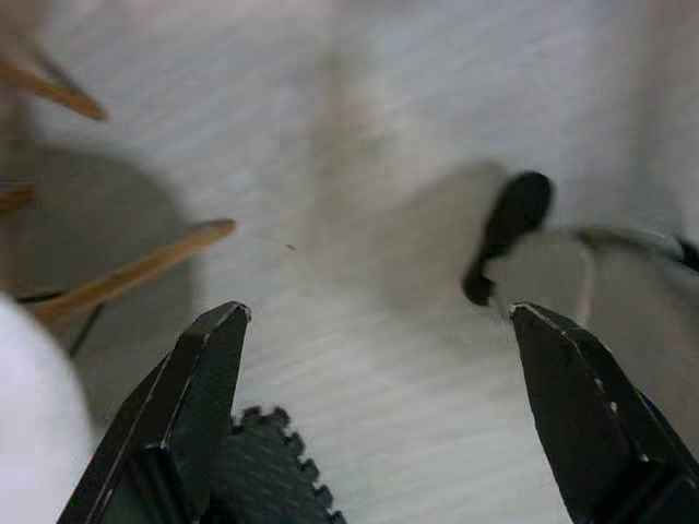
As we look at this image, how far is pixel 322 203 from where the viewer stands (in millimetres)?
644

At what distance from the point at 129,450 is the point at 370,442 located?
710 millimetres

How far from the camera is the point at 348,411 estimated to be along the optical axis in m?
0.719

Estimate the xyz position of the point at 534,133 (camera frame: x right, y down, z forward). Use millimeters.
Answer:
(238, -166, 581)

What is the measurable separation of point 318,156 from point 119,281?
31.0 cm

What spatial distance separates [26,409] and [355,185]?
44.4 centimetres

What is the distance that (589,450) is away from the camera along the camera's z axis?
0.077 metres

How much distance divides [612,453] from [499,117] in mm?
580

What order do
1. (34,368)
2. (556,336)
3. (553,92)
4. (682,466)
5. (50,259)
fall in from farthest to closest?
(50,259)
(553,92)
(34,368)
(556,336)
(682,466)

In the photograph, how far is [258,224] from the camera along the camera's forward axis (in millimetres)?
695

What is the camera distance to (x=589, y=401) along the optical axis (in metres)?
0.078

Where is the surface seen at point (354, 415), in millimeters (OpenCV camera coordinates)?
(2, 251, 719)

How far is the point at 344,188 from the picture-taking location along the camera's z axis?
0.631 m

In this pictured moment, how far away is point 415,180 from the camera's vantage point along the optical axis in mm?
612

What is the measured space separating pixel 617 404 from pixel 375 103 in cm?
59.6

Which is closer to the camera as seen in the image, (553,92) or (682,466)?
(682,466)

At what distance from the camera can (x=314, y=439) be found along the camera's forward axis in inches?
29.07

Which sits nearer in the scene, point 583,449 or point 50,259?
point 583,449

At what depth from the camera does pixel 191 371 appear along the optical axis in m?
0.079

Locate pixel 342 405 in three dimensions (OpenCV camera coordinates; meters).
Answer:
(-0.017, 0.234, 0.719)

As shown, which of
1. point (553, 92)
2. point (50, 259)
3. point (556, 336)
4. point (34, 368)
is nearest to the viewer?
point (556, 336)

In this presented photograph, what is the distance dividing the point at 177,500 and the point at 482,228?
0.592m

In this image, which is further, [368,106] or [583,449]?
[368,106]
